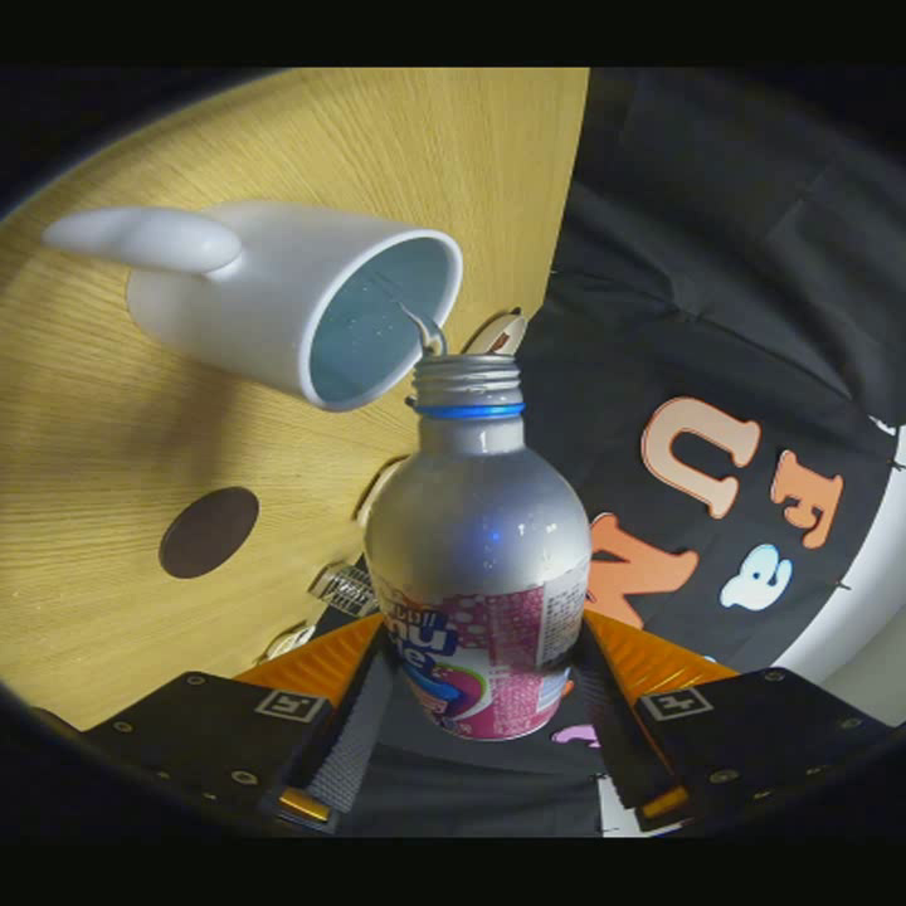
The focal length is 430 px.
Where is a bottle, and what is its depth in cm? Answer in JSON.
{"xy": [478, 555], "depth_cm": 9.1}
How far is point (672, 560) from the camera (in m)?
0.826
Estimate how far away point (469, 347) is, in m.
0.647
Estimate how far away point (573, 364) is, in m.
0.947
